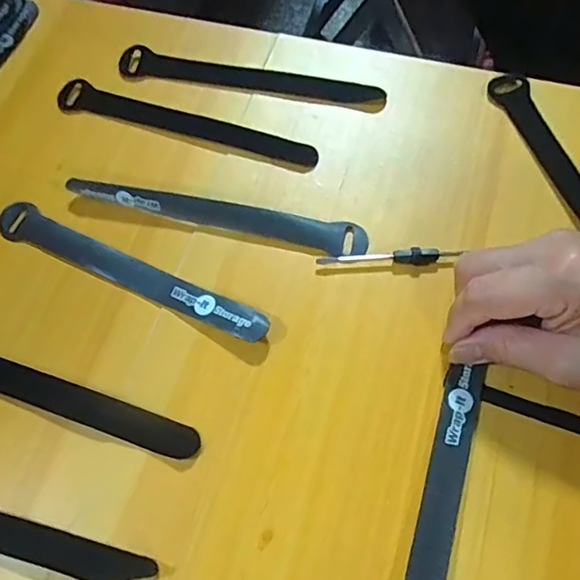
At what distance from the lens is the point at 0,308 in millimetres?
328

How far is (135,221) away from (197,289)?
2.72 inches

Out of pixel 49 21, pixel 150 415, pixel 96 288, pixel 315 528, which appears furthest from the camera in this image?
pixel 49 21

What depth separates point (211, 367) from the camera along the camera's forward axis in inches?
12.00

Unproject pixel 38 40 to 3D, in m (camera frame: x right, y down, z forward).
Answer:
(-0.191, -0.190, 0.402)

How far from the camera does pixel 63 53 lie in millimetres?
399

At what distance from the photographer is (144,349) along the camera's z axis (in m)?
0.312

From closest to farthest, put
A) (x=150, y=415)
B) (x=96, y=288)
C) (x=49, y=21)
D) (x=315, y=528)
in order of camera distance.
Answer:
(x=315, y=528), (x=150, y=415), (x=96, y=288), (x=49, y=21)

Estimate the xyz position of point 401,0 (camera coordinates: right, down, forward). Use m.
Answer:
(0.152, -0.396, 0.724)

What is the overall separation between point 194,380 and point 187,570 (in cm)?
9.7

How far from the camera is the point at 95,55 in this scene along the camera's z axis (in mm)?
398

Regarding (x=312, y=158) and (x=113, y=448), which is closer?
(x=113, y=448)

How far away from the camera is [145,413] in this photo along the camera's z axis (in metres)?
0.295

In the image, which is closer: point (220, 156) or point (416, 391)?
point (416, 391)

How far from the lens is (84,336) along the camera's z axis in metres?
0.317

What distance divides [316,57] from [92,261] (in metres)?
0.215

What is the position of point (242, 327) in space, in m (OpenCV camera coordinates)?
(-0.027, 0.021, 0.303)

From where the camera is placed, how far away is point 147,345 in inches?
12.31

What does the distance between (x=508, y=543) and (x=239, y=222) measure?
231 millimetres

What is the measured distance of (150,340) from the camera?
31.4cm

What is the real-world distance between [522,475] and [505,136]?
215mm

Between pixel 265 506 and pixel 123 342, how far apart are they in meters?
0.125
